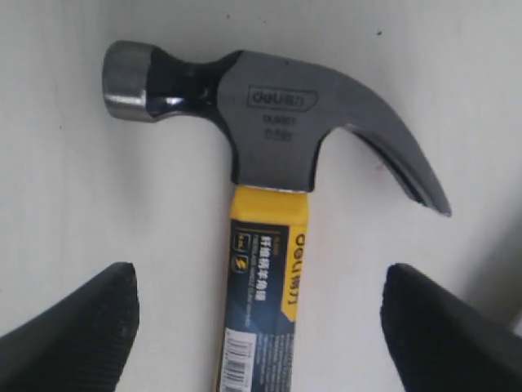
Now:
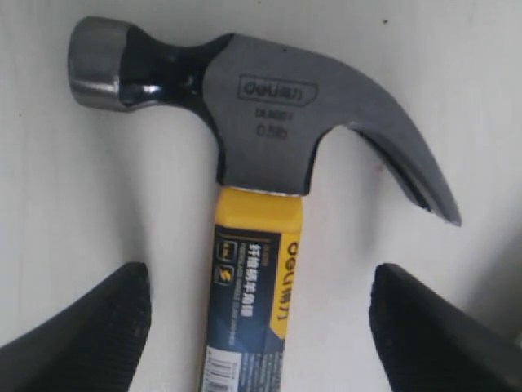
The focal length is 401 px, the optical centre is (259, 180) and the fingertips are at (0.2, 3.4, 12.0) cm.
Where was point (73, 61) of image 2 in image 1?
[107, 80]
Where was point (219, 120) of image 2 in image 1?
[232, 126]
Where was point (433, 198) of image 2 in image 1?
[426, 193]
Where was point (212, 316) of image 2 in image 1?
[230, 300]
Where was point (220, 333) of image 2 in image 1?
[237, 316]
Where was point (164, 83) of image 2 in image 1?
[184, 96]
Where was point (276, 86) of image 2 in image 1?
[280, 95]
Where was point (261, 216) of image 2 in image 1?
[271, 210]
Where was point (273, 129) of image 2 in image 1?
[279, 133]
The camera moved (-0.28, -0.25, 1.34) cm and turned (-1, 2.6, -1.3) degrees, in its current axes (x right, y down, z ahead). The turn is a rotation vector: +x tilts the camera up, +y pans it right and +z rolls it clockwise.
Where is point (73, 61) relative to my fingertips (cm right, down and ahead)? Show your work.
Same point in image 1: (107, 80)
Lens distortion: small, but the shift is too small to rely on once the turn is undone
Estimated depth ≈ 10.2 cm
Right of the camera = (x − centre x) × depth ÷ focal length = (73 − 259) × 10.2 ÷ 401 = -4.7 cm
Down from the camera = (y − centre y) × depth ÷ focal length = (61 − 180) × 10.2 ÷ 401 = -3.0 cm
From the fingertips = (right, down, depth) − fingertips = (-4.7, -3.0, 10.2) − (0.2, 3.4, 12.0) = (-4.9, -6.4, -1.8) cm
Between the fingers? no
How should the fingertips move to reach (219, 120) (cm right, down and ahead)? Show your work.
Same point in image 1: (232, 126)
Lens distortion: small
Corrected for the turn = (232, 126) rotated by (1, -2.6, 1.3) degrees = (215, 118)
Parallax in x = 215 − 219 = -4 px, too small to triangulate
Estimated depth ≈ 10.7 cm
Right of the camera = (x − centre x) × depth ÷ focal length = (219 − 259) × 10.7 ÷ 401 = -1.1 cm
Down from the camera = (y − centre y) × depth ÷ focal length = (120 − 180) × 10.7 ÷ 401 = -1.6 cm
From the fingertips = (right, down, depth) − fingertips = (-1.1, -1.6, 10.7) − (0.2, 3.4, 12.0) = (-1.3, -5.0, -1.3) cm
Between the fingers? no
